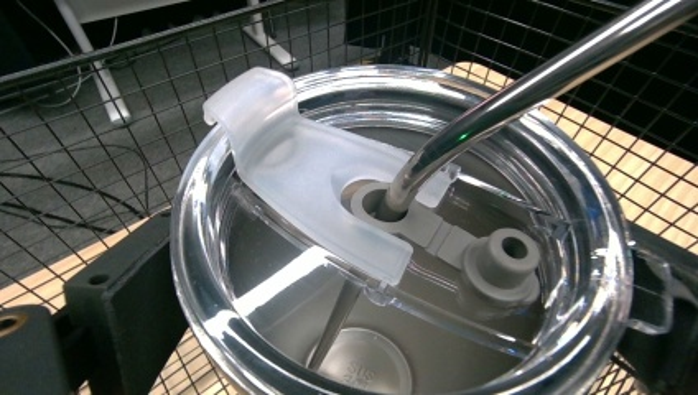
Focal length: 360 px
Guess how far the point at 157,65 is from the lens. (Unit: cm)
169.3 centimeters
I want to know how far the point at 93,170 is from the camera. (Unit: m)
1.277 meters
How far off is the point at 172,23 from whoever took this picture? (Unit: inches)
73.5 inches
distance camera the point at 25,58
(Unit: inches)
48.9 inches
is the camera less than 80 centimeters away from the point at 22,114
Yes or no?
no
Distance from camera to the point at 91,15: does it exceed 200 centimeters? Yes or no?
no
